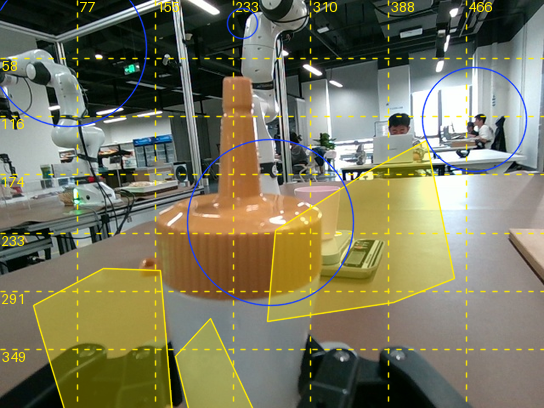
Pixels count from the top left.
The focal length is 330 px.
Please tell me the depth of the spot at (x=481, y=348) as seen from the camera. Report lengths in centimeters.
29.3 centimetres
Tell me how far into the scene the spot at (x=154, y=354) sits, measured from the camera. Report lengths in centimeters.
10.6 centimetres
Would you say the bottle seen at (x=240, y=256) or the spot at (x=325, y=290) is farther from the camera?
the spot at (x=325, y=290)
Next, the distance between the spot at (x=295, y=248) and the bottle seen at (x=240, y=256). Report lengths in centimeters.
1.4 centimetres
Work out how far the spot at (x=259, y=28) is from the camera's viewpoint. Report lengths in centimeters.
103.7 centimetres
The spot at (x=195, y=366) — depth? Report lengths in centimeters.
9.0 centimetres
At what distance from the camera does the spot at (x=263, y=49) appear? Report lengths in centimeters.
106.5 centimetres
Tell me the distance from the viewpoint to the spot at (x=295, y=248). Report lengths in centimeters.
7.9 centimetres
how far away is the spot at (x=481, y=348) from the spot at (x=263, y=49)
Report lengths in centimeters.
102.4 centimetres
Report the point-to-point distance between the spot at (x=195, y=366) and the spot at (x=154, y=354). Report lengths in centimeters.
2.4 centimetres
